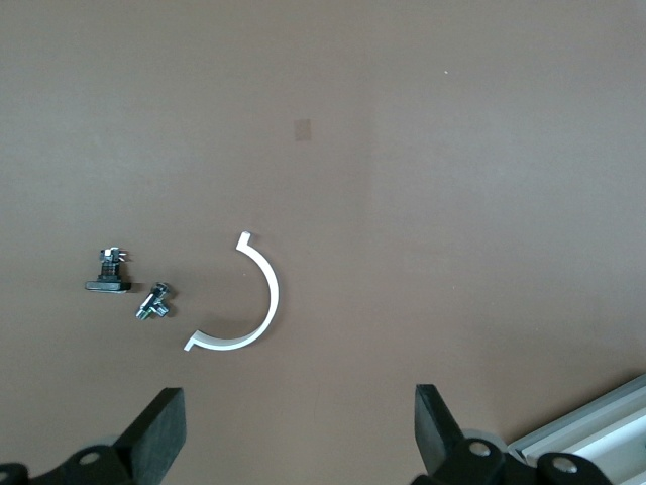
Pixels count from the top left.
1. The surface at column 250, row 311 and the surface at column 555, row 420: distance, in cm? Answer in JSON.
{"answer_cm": 48.9}
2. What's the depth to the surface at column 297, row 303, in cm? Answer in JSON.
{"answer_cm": 57.7}
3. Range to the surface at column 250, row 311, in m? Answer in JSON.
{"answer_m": 0.579}
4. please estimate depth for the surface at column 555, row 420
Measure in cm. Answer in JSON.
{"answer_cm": 58.7}
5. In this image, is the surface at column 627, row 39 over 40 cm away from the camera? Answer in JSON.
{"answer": true}
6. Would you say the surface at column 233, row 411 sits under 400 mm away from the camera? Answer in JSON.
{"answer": false}
